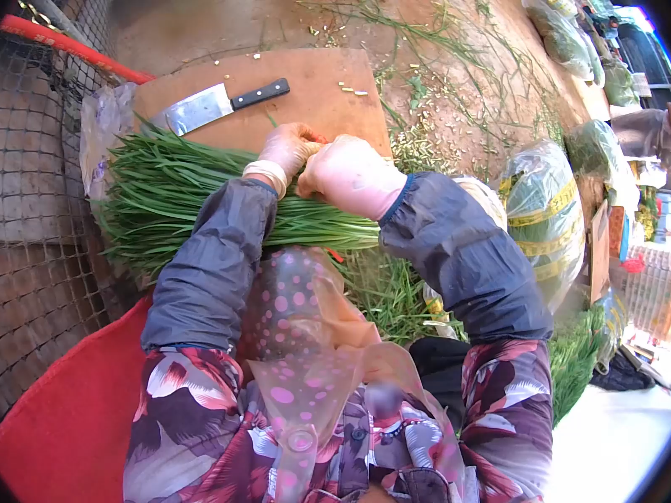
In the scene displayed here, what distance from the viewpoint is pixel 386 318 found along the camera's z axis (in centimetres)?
64.4

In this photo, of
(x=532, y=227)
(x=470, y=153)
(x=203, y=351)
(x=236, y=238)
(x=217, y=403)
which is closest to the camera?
(x=217, y=403)

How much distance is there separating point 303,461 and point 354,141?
296 mm

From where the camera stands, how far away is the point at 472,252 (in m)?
0.207

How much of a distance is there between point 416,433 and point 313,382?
0.405 feet

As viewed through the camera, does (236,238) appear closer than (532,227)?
Yes

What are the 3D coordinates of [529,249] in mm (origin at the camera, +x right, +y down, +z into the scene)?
(680, -6, 712)

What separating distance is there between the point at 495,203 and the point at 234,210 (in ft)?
2.260

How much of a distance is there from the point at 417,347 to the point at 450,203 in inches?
20.91

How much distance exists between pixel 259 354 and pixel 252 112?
37.5cm

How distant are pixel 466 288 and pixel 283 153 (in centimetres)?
24.3

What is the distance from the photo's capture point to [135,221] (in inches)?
12.07

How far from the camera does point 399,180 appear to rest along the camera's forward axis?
0.762 ft

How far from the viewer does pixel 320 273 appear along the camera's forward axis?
0.336 m

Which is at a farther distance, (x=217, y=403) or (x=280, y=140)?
(x=280, y=140)

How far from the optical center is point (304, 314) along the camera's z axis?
0.322 meters

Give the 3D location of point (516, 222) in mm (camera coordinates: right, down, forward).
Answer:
(612, -97, 707)

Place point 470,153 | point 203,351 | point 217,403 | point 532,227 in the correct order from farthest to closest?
point 470,153
point 532,227
point 203,351
point 217,403

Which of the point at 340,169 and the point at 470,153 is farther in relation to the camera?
the point at 470,153

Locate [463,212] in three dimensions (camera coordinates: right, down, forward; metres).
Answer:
(0.112, -0.034, 0.204)

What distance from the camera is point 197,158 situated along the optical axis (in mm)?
314

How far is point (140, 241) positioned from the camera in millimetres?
314

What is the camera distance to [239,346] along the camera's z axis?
358mm
